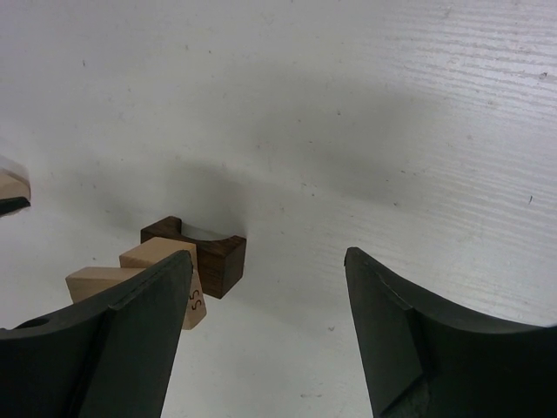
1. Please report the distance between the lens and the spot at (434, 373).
Approx. 2.5 in.
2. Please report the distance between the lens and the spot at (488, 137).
Approx. 6.2 in.
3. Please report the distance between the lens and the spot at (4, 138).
Approx. 10.8 in.
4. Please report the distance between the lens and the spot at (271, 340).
Approx. 9.3 in.
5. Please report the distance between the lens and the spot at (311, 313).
Approx. 8.6 in.
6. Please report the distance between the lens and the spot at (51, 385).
Approx. 2.4 in.
